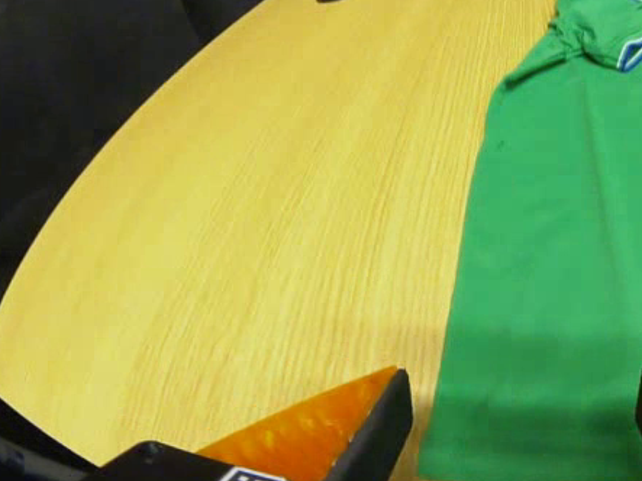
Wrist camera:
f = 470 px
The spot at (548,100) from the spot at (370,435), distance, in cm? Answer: 25.1 cm
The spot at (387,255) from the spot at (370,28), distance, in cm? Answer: 31.9 cm
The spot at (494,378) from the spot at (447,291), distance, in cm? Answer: 5.1 cm
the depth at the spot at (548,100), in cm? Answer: 25.6 cm
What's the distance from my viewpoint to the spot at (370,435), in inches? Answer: 4.6 in
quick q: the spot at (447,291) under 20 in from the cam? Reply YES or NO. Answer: YES
